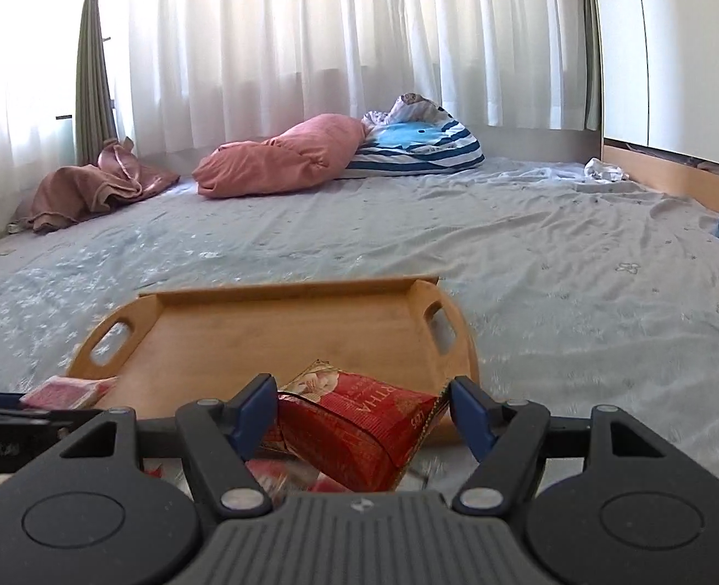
Given pixel (635,119) and the red snack bag at (363,428), the farther one from the lens is pixel (635,119).
The range offset of pixel (599,84) beyond pixel (675,260) is 86.1 cm.
Pixel (384,426) sits 12.6 cm from the camera.
Seen from the camera, pixel (530,186) lies at a depth of 106.8 cm.
The distance from the camera to pixel (448,128) is 131.8 cm.
Judging by eye, pixel (650,7) is 81.2 cm from the camera.
